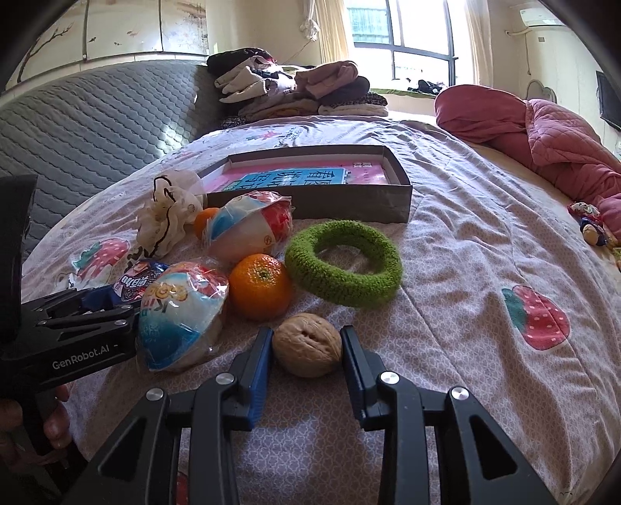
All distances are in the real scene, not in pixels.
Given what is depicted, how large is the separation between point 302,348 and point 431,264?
0.117 metres

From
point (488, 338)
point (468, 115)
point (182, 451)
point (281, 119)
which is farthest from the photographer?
point (281, 119)

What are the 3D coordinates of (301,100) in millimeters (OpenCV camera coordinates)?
(-39, -997, 1123)

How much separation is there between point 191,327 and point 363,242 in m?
0.125

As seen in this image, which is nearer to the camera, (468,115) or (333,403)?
(333,403)

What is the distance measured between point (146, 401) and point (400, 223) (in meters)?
0.227

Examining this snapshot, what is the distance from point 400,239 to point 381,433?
5.98 inches

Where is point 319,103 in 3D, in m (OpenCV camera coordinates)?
(0.064, -0.942, 1.089)

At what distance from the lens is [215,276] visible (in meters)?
0.130

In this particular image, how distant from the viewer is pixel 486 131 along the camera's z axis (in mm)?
527

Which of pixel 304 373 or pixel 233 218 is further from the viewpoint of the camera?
pixel 233 218

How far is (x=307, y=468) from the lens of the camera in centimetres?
7.4

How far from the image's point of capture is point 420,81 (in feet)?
6.743

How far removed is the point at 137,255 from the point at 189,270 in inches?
5.95

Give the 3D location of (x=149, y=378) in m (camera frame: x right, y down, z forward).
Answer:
(-0.095, 0.063, 0.109)

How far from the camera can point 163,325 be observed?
97 mm

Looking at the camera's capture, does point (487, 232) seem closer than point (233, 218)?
No

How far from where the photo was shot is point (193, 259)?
19.4 centimetres

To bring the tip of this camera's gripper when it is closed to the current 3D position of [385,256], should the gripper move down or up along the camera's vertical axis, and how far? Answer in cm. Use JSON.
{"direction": "up", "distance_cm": 4.6}

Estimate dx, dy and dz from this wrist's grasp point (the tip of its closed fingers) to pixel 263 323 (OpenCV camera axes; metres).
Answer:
(-0.028, -0.005, 0.011)

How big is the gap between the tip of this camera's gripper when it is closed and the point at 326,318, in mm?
17

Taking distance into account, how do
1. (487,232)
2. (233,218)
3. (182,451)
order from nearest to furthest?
(182,451) < (233,218) < (487,232)

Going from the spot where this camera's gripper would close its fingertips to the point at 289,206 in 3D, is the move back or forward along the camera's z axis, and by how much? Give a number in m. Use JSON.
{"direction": "forward", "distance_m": 0.044}

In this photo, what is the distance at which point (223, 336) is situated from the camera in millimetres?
134

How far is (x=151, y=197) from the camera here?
1.190ft

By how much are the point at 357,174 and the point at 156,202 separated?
0.269 m

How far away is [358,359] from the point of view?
0.085m
